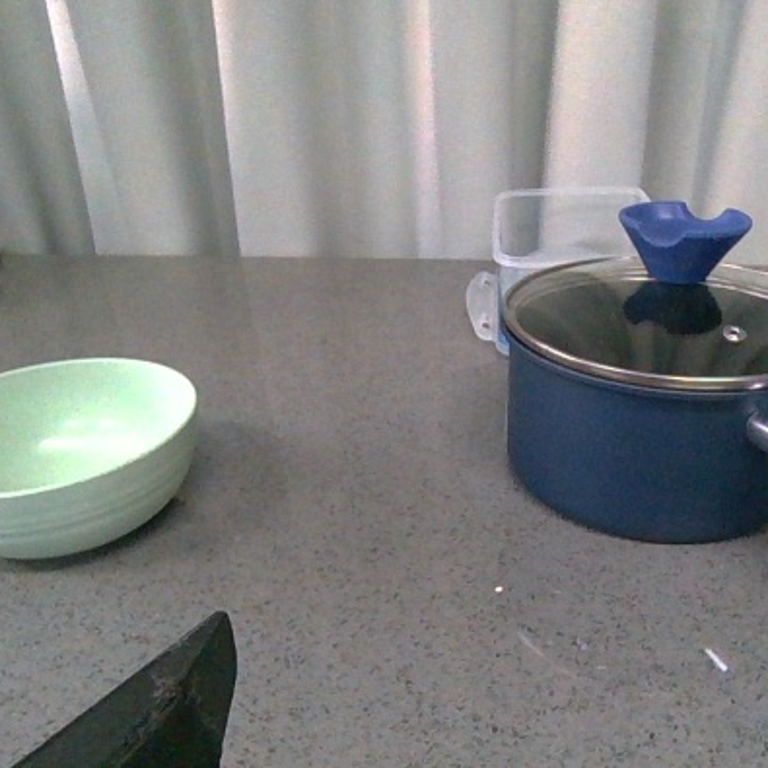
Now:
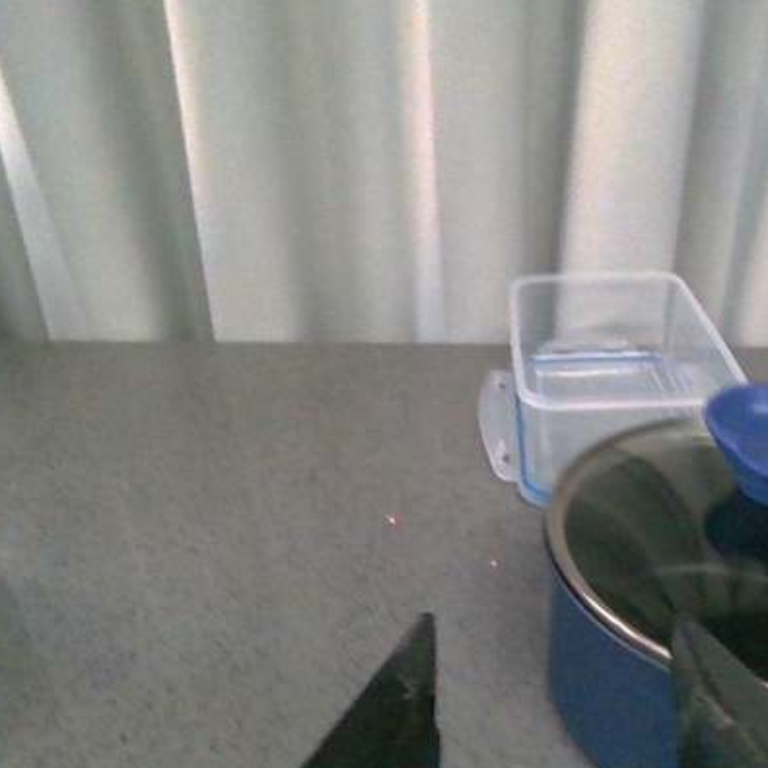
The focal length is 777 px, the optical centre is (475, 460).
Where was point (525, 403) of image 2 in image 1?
[501, 266]
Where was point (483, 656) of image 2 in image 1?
[457, 443]
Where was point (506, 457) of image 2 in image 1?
[487, 325]
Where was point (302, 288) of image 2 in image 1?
[318, 208]
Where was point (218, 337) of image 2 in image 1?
[243, 253]
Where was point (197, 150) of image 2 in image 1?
[230, 80]
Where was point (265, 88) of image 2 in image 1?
[290, 26]
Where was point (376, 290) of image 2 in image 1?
[382, 211]
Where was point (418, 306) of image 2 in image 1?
[419, 229]
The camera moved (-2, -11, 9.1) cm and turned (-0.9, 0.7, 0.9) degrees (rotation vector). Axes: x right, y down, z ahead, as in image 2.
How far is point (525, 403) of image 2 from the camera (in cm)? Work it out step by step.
Match in image 1: (501, 266)
Lens distortion: small
Without the rotation = (501, 266) rotated by (0.9, -0.7, -0.9) degrees = (488, 253)
Parallax in y = 253 - 403 = -150 px
Pixels from centre = 253 - 460 = -207 px
Depth = (focal length × move down - pixels from centre × move ahead) / parallax = (777 × (-11) - (-207) × 9.1) / (-150) = (-8547 - (-1883.7)) / (-150) = -6663.3 / (-150) = 44.4 cm
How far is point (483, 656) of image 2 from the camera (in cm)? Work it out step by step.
Match in image 1: (457, 443)
Lens distortion: small
Without the rotation = (457, 443) rotated by (0.9, -0.7, -0.9) degrees = (447, 431)
Parallax in y = 431 - 656 = -225 px
Pixels from centre = 431 - 460 = -29 px
Depth = (focal length × move down - pixels from centre × move ahead) / parallax = (777 × (-11) - (-29) × 9.1) / (-225) = (-8547 - (-263.9)) / (-225) = -8283.1 / (-225) = 36.8 cm
